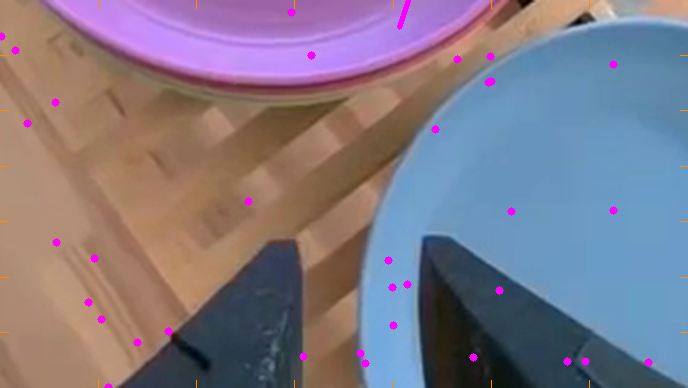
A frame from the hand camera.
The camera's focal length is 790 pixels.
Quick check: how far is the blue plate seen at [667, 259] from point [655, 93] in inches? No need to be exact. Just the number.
2
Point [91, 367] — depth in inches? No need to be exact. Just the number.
17
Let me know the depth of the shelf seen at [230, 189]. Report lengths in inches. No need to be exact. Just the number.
11
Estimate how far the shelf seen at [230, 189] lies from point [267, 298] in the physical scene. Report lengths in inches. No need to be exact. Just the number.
8
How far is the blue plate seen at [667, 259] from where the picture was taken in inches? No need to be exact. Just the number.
11
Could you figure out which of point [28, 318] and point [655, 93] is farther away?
point [28, 318]
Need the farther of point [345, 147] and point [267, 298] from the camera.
point [345, 147]
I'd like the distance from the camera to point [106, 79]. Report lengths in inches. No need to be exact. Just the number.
11
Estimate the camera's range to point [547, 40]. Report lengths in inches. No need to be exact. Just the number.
10
